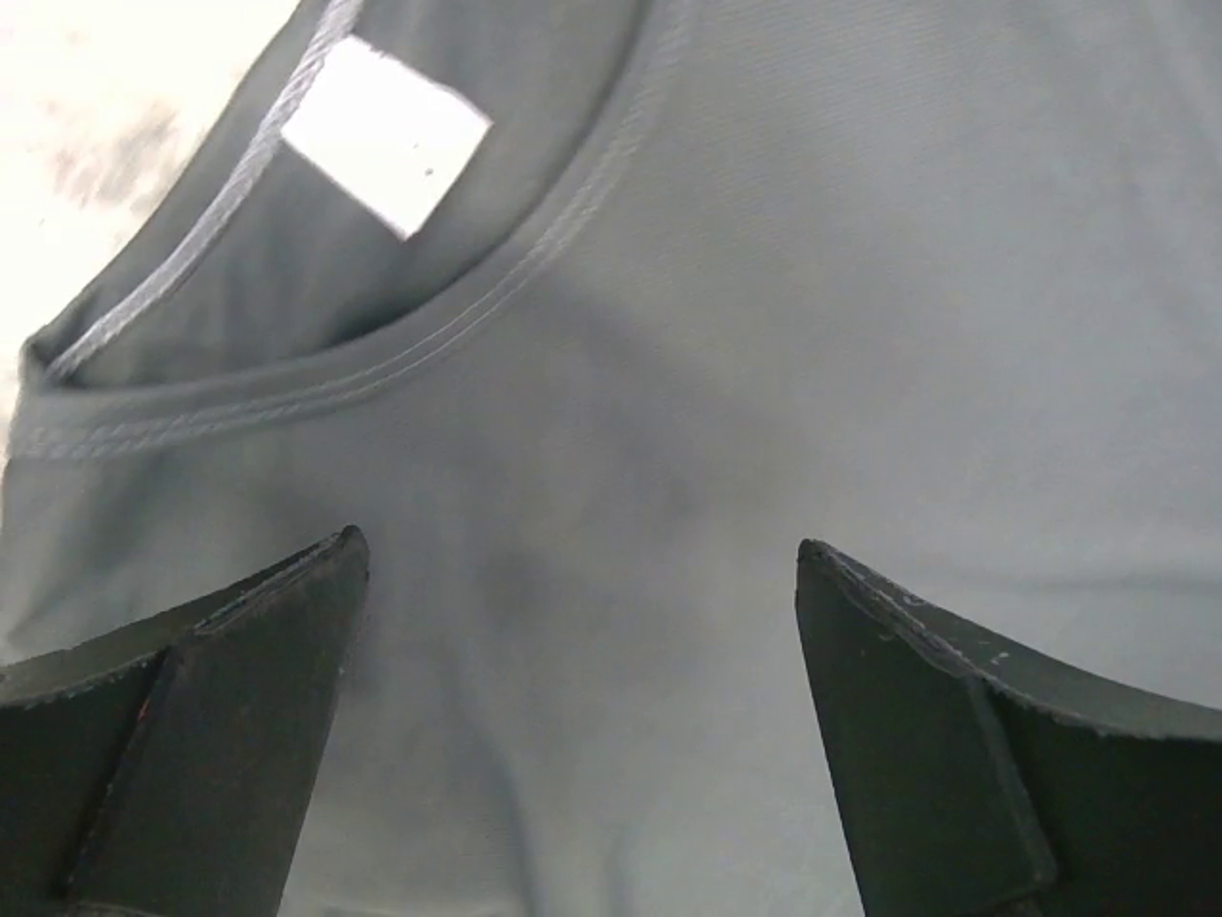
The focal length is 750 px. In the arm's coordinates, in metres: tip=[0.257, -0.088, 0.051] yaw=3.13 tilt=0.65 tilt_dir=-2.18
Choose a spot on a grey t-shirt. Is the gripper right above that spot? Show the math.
Grey t-shirt: at (860, 277)
Going straight down, the gripper lands at: (519, 480)
Error right in the picture ≈ 0.094 m
Error up in the picture ≈ 0.046 m
Picture right, in the arm's axes = (cos(yaw), sin(yaw)) = (cos(3.13), sin(3.13)) = (-1.000, 0.012)
Picture up, in the arm's axes = (-sin(yaw), cos(yaw)) = (-0.012, -1.000)
Move = error right × picture right + error up × picture up = 0.094 × (-1.000, 0.012) + 0.046 × (-0.012, -1.000) = (-0.095, -0.045) m
Target = tip + move = (0.257, -0.088) + (-0.095, -0.045) = (0.162, -0.133) m
Distance to move = √((-0.095)² + (-0.045)²) = 0.105 m
Lined up (within 0.02 m)? 0.105 ≥ 0.02, so no
